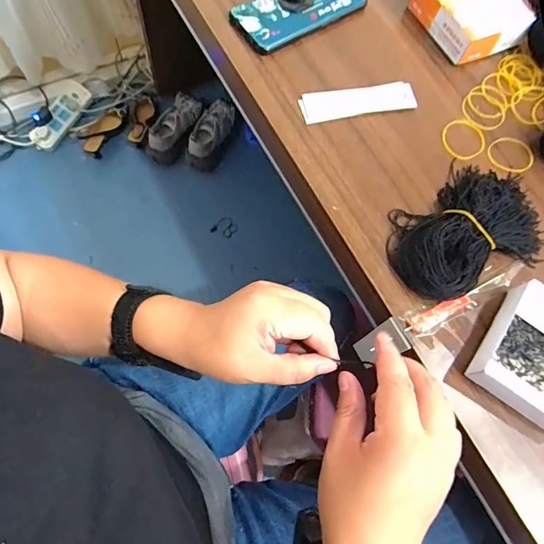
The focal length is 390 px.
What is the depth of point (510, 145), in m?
0.42
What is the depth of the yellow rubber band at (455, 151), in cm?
42.5
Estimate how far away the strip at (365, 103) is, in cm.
42.6
